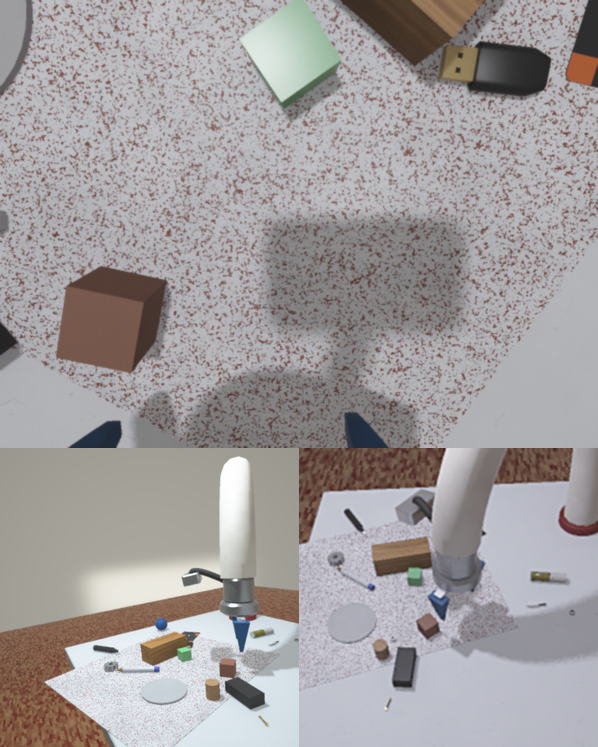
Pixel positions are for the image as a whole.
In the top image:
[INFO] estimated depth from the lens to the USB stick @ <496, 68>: 16.2 cm
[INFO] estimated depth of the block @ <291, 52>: 14.6 cm
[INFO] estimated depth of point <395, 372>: 19.1 cm
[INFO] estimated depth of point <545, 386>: 19.3 cm
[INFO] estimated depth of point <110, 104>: 17.3 cm
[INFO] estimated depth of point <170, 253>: 18.2 cm
